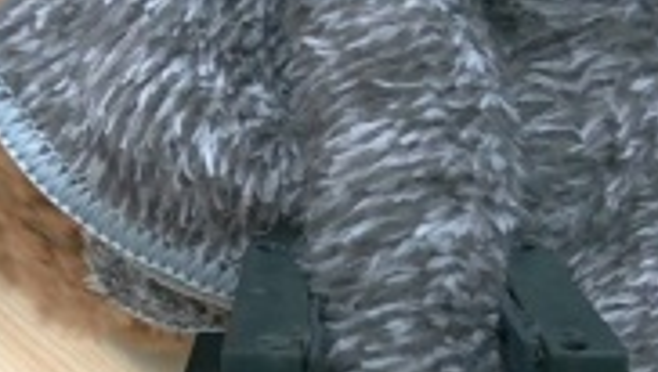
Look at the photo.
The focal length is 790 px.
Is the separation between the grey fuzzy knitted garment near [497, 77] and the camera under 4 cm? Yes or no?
No
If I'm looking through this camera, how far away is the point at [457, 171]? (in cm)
About 9.2 cm
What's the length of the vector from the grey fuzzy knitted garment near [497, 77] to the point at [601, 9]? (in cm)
About 1.8 cm
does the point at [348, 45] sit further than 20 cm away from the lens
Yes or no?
No
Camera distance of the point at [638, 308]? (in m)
About 0.100 m
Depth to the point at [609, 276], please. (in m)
About 0.106 m
